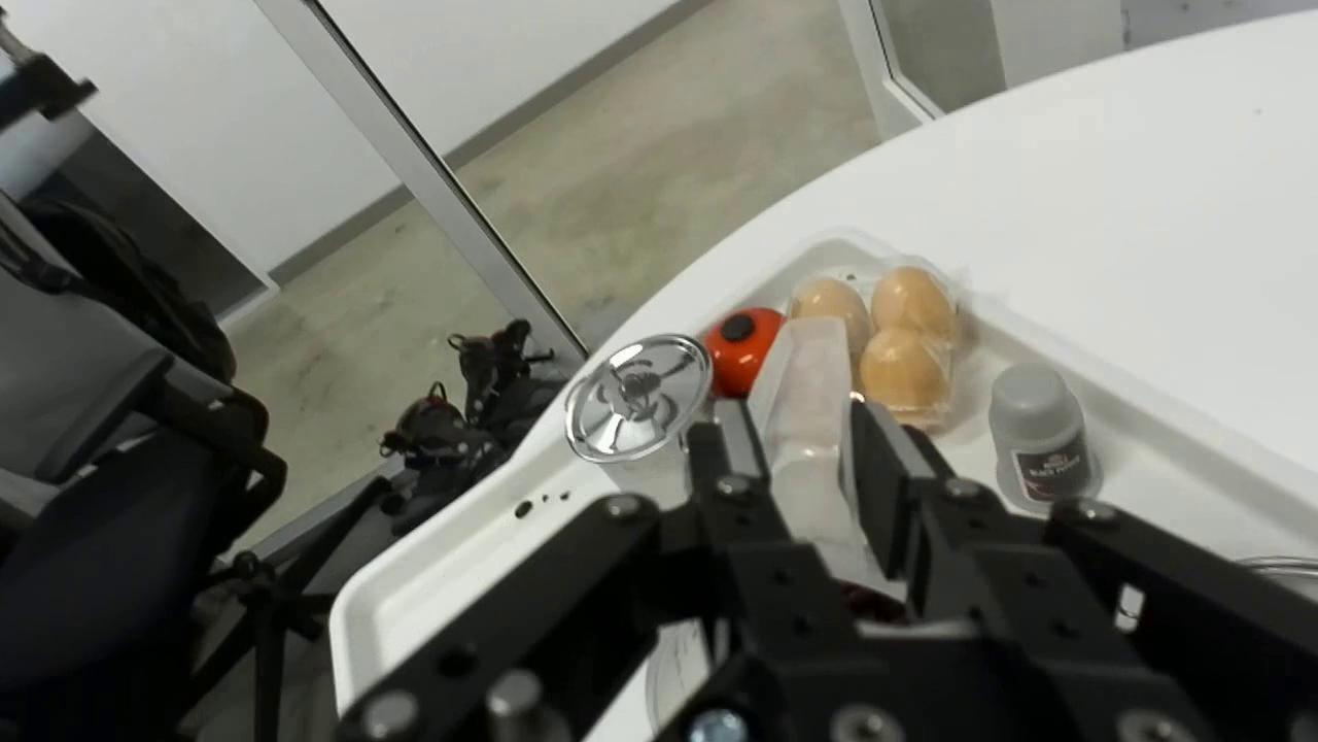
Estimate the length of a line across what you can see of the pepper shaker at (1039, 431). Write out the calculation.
Actual span ≈ 3.9 cm
Edges: (993, 442), (1083, 422)
Apparent span = sqrt((1083 - 993)^2 + (442 - 422)^2) = 92 px
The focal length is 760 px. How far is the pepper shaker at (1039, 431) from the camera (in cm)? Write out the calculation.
Depth = focal length * actual span / apparent span = 760 * 3.9 / 92 = 32.2 cm
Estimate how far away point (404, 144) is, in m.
1.73
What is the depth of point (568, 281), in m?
2.10
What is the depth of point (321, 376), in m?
2.49
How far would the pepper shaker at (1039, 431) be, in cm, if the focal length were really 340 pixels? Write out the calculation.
Depth = focal length * actual span / apparent span = 340 * 3.9 / 92 = 14.4 cm
